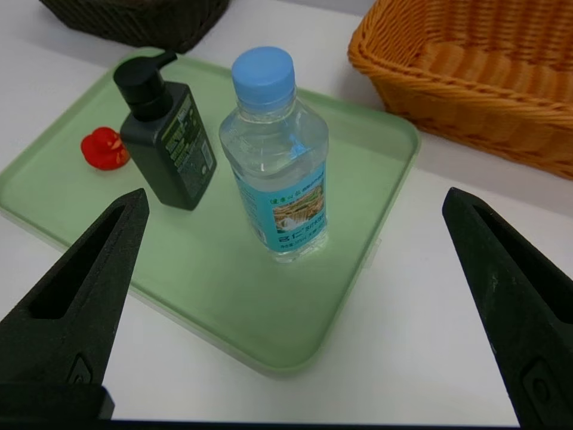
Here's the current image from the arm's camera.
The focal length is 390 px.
Would carrying the bottle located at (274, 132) to the orange basket located at (508, 73) move it farther from the camera or closer to the camera? Answer: farther
is the blue cap located at (261, 69) less than 6 centimeters across
Answer yes or no. Answer: yes
Relative to the blue cap located at (261, 69), is the orange basket located at (508, 73) farther from or closer to the camera? Answer: farther
in the frame, does the tray located at (261, 305) sit left or right of the orange basket located at (508, 73)? Answer: left
Compared to the orange basket located at (508, 73), does the blue cap located at (261, 69) lie to the left or the right in this wrist-camera image? Answer: left
The location of the bottle located at (274, 132): how do I move the tray located at (261, 305) there, using the camera's left/right, up/down and forward/back? Give it in cm. Count right and up and forward as positive. Answer: 0.7, 12.0, -8.8
In the image, should the tray located at (261, 305) move up or down to reach the blue cap located at (261, 69)? Answer: up
Relative to the orange basket located at (508, 73), is the tray located at (261, 305) up or down in the image? Answer: down
